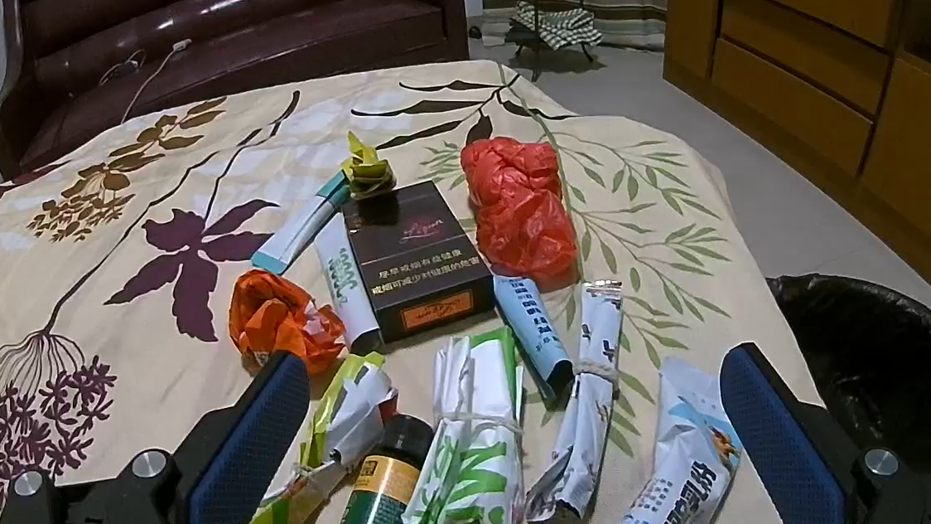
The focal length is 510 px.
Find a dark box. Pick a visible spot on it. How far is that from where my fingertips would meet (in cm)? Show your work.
Where the fingertips would meet: at (512, 346), depth ~ 13.1 cm
Dark box: at (424, 276), depth ~ 22.3 cm
Ahead = object depth - fingertip depth = 22.3 - 13.1 = 9.2 cm
Right of the fingertips ~ -3.9 cm
Down from the fingertips ~ -0.7 cm
Distance = sqrt(ahead**2 + right**2 + down**2) = sqrt(9.2**2 + (-3.9)**2 + (-0.7)**2) = 10.0 cm
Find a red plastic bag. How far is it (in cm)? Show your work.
Location: (526, 235)
Edges: (477, 220), (562, 203)
Span in pixels = sqrt((562 - 477)**2 + (220 - 203)**2) = 87 px
True span ~ 4.4 cm
Distance from the camera = focal length * true span / span in pixels = 510 * 4.4 / 87 = 25.8 cm
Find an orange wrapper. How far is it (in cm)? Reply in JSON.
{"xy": [272, 313], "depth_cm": 19.1}
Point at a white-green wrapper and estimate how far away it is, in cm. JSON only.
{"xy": [470, 482], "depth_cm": 14.3}
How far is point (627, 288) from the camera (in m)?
0.24
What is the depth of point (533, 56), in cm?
220.2
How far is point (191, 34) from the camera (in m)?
1.63
